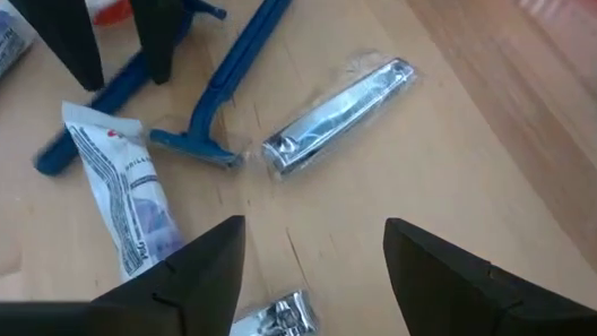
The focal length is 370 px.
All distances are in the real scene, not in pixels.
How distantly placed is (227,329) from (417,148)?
4.15 inches

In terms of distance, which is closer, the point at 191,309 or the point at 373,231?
the point at 191,309

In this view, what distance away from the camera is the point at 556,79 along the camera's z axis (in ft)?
0.546

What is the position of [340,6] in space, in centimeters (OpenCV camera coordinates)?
(2.2, -8.6, 19.4)

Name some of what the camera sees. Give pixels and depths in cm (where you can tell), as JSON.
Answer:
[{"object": "blue stick", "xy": [100, 105]}, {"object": "packeted clipper", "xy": [267, 329], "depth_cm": 11.9}, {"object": "tube", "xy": [122, 192], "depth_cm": 13.0}, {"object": "razor", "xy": [222, 75], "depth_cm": 15.7}]

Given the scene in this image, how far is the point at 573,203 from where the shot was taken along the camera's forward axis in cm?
14.1

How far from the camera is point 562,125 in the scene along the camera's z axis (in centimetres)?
15.6

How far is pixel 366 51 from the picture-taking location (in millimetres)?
179

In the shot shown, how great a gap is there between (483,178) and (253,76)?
0.362ft

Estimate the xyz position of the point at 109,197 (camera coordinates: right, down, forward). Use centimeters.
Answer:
(-7.0, 1.1, 13.3)

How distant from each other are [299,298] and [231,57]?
10.5cm

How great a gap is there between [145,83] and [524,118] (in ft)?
0.572

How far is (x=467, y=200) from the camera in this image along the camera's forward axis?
0.143 meters

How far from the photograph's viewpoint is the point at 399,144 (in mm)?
156

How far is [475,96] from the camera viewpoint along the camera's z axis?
16.4 cm

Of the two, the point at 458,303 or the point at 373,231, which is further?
the point at 373,231

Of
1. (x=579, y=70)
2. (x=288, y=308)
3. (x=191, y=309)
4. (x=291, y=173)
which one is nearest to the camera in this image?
(x=191, y=309)

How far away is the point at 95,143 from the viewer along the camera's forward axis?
136 millimetres
